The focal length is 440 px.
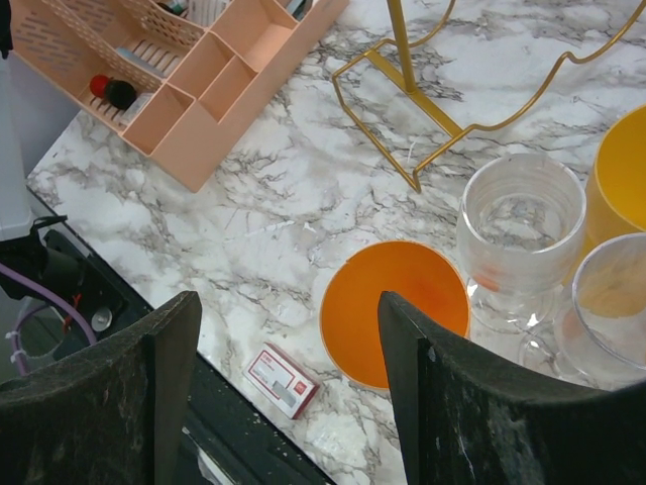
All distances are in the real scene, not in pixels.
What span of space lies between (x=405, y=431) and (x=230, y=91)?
19.44 inches

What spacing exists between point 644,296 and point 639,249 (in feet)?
0.10

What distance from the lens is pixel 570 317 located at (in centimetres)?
19.3

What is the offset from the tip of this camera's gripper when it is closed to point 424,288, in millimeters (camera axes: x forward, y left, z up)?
(135, -76, -10)

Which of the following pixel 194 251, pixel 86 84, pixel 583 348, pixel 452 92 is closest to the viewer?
pixel 583 348

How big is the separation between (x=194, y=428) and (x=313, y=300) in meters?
0.18

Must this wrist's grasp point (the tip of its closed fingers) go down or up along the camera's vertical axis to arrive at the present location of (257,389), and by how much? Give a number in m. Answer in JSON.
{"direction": "down", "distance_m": 0.124}

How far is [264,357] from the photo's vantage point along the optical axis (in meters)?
0.42

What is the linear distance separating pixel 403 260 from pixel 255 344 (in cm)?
23.1

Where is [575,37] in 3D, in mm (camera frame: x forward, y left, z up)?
(449, -255, 206)

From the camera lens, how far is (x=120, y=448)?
0.08m

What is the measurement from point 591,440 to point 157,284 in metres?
0.52

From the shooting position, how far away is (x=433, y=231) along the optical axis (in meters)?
0.42

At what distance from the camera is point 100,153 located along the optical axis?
639 millimetres

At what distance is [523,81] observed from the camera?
45.1 cm

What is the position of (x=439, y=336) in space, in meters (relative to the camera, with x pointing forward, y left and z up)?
(0.101, -0.027, -0.022)

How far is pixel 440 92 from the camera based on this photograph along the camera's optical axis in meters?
0.48

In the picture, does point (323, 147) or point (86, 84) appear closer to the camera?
point (323, 147)

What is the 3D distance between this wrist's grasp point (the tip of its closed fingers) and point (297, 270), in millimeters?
308

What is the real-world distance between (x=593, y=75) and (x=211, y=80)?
41.1 centimetres

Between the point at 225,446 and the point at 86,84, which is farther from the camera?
the point at 86,84

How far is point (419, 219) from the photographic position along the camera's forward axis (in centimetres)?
43.3

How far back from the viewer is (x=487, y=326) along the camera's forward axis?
0.38 m

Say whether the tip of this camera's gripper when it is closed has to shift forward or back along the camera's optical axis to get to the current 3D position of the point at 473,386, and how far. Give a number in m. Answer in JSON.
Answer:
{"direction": "back", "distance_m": 0.078}

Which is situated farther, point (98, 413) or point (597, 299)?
point (597, 299)

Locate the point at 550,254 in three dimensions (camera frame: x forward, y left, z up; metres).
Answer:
(0.215, -0.110, -0.006)

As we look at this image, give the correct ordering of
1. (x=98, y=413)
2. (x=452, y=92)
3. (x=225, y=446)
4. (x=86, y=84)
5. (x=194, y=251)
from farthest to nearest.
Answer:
(x=86, y=84)
(x=194, y=251)
(x=452, y=92)
(x=225, y=446)
(x=98, y=413)
